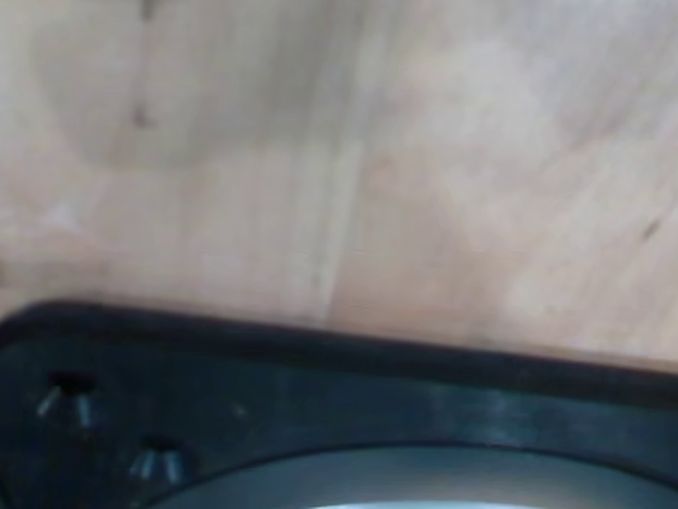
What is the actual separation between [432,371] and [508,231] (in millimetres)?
22

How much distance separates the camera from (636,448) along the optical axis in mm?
136

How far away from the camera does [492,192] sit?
112 millimetres

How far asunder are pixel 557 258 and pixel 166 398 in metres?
0.051

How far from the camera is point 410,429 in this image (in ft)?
0.443

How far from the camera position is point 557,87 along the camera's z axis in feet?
0.335

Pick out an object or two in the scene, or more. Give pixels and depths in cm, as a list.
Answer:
- glossy blond wood board (373, 69): 10.1 cm

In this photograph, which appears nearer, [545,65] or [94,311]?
[545,65]

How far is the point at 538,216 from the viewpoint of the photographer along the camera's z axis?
11.4 cm

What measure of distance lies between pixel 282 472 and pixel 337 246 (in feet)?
0.123

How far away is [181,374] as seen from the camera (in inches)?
5.01

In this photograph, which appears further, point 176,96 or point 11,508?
point 11,508

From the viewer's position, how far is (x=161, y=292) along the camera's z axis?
0.124 m

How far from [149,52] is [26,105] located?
0.015m

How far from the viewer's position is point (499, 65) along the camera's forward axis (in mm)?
100

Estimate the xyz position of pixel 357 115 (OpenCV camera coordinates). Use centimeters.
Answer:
(0.2, -1.4, 10.5)

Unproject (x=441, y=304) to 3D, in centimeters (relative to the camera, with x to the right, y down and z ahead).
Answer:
(1.2, 0.6, 12.5)
